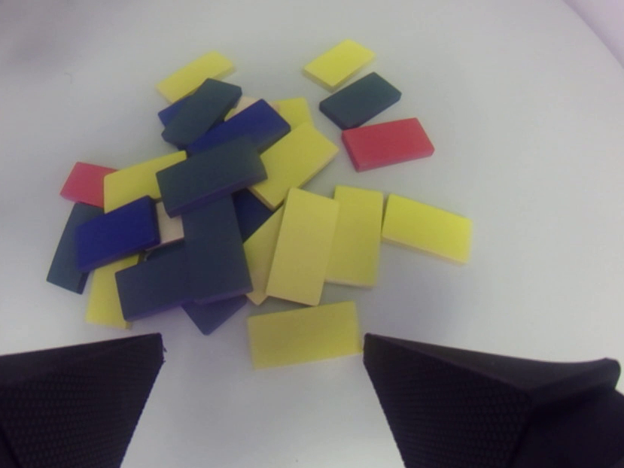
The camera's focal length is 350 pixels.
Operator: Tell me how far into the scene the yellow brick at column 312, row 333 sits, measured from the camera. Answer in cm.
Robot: About 12.6 cm from the camera.
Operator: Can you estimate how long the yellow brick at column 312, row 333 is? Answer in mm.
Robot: About 42 mm, I think.
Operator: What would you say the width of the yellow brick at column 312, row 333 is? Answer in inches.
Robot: Roughly 0.8 in.
